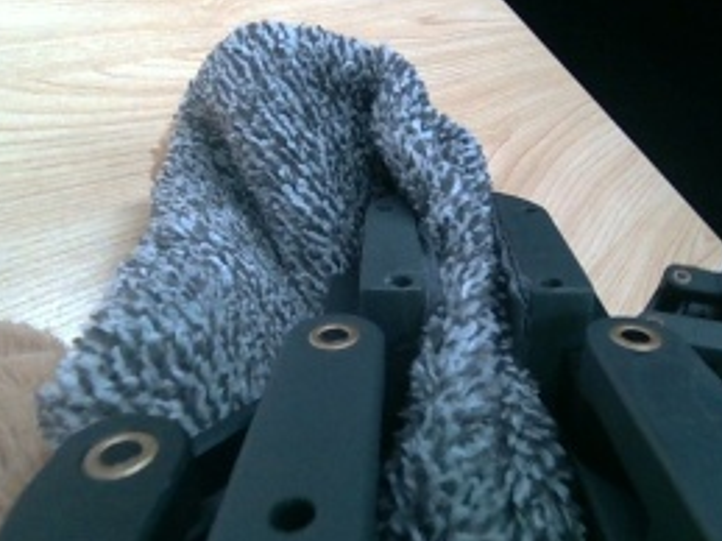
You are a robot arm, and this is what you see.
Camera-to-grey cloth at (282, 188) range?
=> 0.119 metres
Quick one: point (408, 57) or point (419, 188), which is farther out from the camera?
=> point (408, 57)
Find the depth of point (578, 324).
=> 0.082 metres
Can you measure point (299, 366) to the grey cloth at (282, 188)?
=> 0.055 metres
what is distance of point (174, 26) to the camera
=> 0.263 metres
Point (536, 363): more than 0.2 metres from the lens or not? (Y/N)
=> N
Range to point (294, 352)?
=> 0.075 metres
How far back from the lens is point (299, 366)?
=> 0.072 metres
